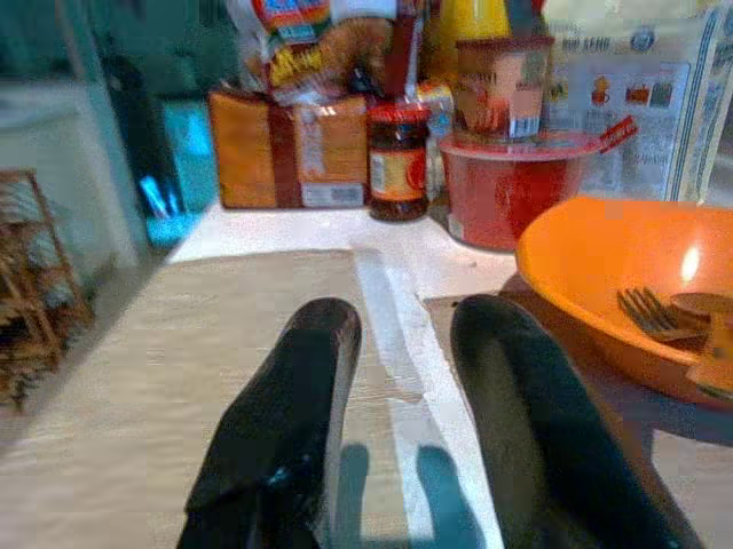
### The red tub at <511, 189> is how far from the camera? Answer in a sentence.
It's about 36 centimeters away.

### Are the camera and the brown package at <286, 148> more than 32 centimeters apart?
yes

### How much further from the lens than point <134, 300> is the dark jar at <397, 161>? Tell me briefly.
Just about 11 centimeters.

